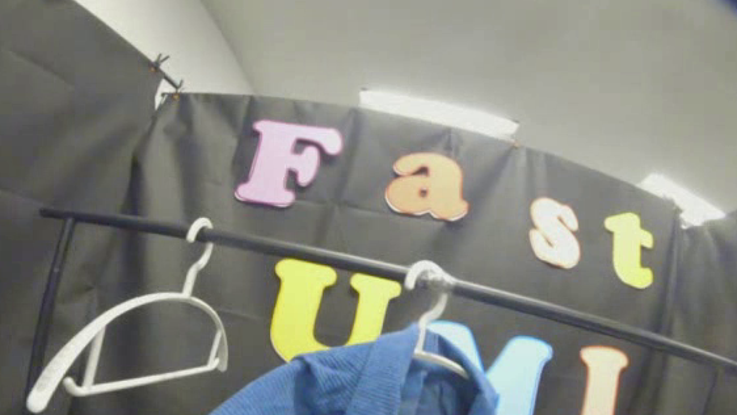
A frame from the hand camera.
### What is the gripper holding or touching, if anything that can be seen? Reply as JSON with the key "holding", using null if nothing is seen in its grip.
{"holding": null}

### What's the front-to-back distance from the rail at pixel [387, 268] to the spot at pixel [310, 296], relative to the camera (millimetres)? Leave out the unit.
666

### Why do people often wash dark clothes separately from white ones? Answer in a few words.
To stop dye staining the whites

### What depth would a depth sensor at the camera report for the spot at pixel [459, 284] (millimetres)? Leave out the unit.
428

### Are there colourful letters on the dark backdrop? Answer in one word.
Yes

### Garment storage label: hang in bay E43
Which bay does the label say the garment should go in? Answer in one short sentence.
The garment should go in bay E43.

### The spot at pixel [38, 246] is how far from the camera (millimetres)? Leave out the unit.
816

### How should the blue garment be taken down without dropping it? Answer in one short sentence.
Lift its hanger by the hook until it clears the bar, keeping the hanger level so the garment doesn't slip off.

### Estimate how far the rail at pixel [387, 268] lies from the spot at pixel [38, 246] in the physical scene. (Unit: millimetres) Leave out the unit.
919

